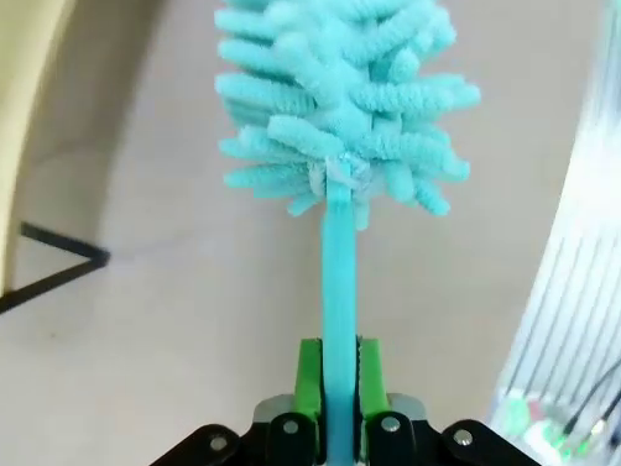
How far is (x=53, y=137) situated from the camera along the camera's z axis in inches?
14.26

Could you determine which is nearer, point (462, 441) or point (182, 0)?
point (462, 441)

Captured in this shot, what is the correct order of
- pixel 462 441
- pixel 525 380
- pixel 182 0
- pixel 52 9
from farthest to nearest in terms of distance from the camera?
pixel 525 380 → pixel 182 0 → pixel 52 9 → pixel 462 441

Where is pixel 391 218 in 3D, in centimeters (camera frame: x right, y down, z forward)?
(6.8, -1.3, 37.5)

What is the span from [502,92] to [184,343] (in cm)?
36.4

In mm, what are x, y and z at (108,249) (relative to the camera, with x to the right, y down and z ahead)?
(-182, 14, 376)

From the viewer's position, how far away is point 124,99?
0.359m

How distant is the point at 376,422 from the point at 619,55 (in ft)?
2.118

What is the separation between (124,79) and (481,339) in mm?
400

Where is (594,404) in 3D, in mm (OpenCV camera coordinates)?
(423, 253, 541)

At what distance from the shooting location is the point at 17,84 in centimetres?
19.9

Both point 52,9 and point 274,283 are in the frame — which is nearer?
point 52,9

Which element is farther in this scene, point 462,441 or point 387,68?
point 387,68

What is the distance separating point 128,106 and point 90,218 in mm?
105

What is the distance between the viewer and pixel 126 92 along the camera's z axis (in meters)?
0.359

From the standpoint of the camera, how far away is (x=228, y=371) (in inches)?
15.45

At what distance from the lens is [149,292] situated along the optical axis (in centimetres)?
38.2

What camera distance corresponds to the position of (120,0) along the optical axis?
347 millimetres

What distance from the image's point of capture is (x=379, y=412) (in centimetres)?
10.6

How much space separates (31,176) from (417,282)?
37.0 cm

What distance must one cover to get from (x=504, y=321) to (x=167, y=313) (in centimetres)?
30.9

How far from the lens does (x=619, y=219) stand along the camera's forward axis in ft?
1.707

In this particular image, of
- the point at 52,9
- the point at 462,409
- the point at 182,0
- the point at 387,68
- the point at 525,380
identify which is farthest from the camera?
the point at 525,380
